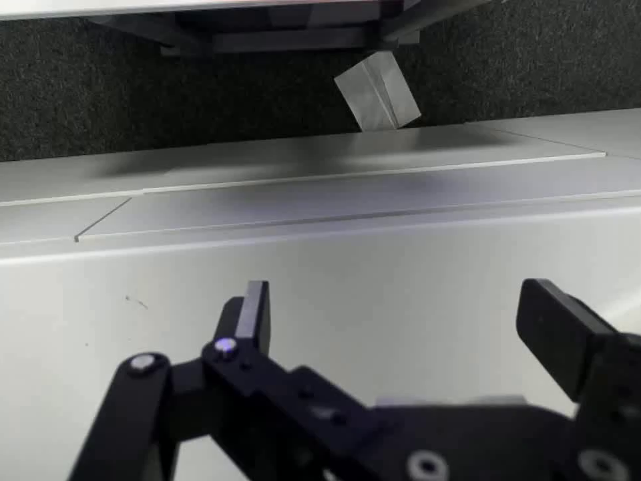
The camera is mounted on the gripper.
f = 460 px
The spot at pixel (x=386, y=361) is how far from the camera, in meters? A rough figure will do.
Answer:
0.39 m.
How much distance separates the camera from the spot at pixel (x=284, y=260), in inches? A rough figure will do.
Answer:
14 in.
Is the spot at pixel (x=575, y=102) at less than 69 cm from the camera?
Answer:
Nope.
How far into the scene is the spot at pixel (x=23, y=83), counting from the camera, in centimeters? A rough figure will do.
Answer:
115 cm.
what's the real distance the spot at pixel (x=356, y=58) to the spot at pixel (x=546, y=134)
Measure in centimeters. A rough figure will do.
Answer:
55 cm.
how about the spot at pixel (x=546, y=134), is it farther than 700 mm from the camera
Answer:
Yep.
